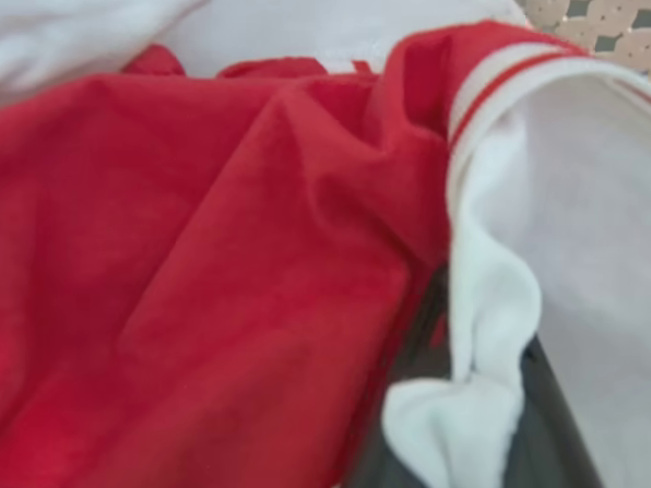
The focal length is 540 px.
**Question:** Figure out whether point [386, 195] or point [155, 100] is nearer the camera.
**Answer:** point [386, 195]

**Question:** Depth estimate for point [16, 35], please. (Unit: inches) Number only.
**Answer:** 4.5

**Question:** I need to know: is point [596, 24] over 10 inches from the camera? Write 1 for yes and 0 for no.
**Answer:** 0

**Question:** What's the camera depth reading for point [434, 475] in inches? Number only.
**Answer:** 2.5

**Question:** Is point [44, 340] nearer than 3 inches to the camera or not? Write 1 for yes and 0 for no.
**Answer:** 0

**Question:** depth of point [79, 43]
(Unit: inches) Number only.
**Answer:** 4.7

**Question:** Not the pixel distance, the real one: how far is point [386, 195] from point [434, 475] in inches? Number only.
**Answer:** 2.0

